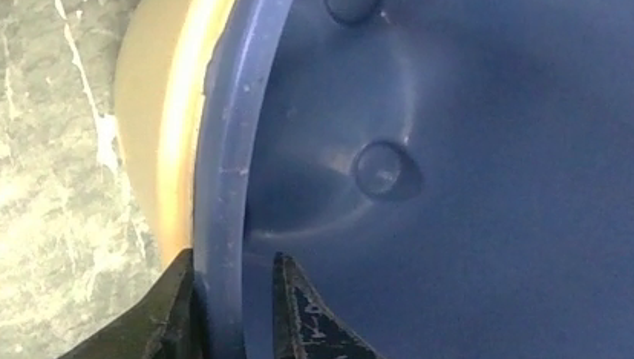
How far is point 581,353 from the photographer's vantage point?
0.223m

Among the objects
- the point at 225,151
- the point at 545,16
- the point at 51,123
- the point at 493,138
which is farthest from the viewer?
the point at 51,123

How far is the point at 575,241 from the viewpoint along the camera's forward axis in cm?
24.0

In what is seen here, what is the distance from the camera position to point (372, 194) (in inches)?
9.83

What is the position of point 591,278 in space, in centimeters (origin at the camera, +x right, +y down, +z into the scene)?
(9.4, 3.4, 23.4)

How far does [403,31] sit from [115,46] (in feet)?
0.633

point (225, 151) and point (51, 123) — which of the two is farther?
point (51, 123)

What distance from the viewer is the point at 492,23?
237mm

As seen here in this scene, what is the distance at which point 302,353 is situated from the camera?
8.8 centimetres

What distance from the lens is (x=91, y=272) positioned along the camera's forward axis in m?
0.394

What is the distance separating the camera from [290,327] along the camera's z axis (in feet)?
0.330

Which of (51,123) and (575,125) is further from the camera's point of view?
(51,123)

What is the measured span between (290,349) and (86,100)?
1.019ft

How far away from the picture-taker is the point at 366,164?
0.250 metres

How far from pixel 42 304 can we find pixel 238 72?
1.073ft

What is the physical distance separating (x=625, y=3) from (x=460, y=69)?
0.187ft

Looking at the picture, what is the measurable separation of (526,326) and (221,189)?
0.505ft

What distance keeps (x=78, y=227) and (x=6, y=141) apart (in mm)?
65

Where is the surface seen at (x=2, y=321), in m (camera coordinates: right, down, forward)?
(-0.186, 0.084, 0.377)

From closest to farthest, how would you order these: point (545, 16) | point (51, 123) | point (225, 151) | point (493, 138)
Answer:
point (225, 151), point (545, 16), point (493, 138), point (51, 123)

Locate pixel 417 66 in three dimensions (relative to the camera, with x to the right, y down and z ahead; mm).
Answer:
(37, -42, 249)

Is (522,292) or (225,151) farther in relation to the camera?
(522,292)

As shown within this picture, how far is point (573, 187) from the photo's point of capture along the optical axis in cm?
24.3
